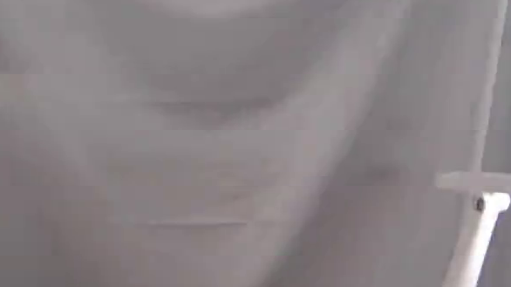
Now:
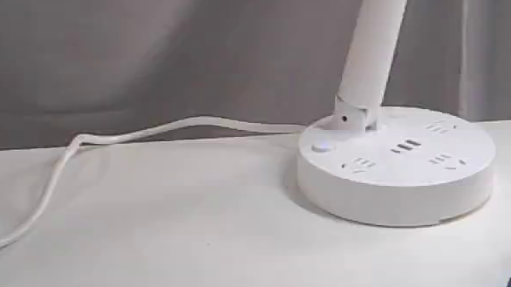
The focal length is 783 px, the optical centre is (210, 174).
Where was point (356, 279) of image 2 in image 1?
out of view
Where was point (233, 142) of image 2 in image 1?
out of view
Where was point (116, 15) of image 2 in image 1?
[214, 259]
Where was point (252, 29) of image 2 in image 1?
[331, 285]
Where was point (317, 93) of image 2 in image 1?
out of view
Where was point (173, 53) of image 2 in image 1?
out of view
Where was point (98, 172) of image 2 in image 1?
out of view
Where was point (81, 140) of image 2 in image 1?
out of view
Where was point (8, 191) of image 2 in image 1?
out of view
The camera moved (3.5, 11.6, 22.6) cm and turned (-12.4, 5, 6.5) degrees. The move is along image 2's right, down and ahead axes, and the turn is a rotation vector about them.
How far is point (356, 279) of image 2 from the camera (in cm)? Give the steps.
Same point in image 1: out of view, so can't triangulate
Depth ≈ 48.8 cm
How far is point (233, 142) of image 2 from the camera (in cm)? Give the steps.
Same point in image 1: out of view, so can't triangulate
Depth ≈ 68.5 cm
